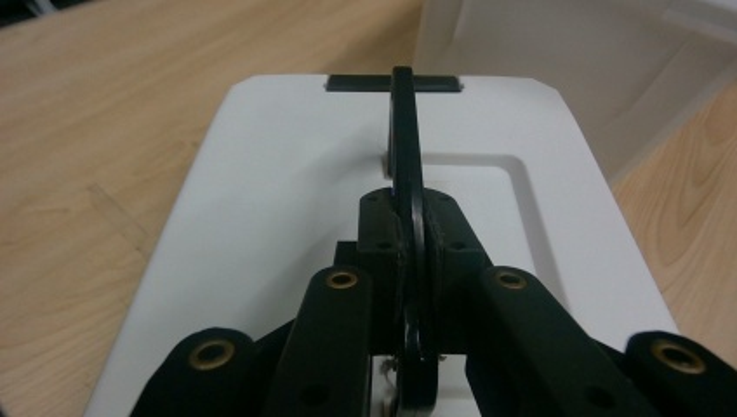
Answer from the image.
what is distance of the lid at (261,226) to the camera
Tell me briefly.
The depth is 16.3cm.
what is distance of the spot at pixel (499,306) to the camera
Tell me briefly.
The depth is 6.5cm.
what is distance of the spot at pixel (169,171) to the camera
Tell me briefly.
The depth is 23.2cm.
what is distance of the spot at pixel (25,58) to the camera
Tell me briefly.
The depth is 28.0cm.
what is distance of the spot at pixel (689,86) to the camera
Tell me briefly.
The depth is 17.7cm.
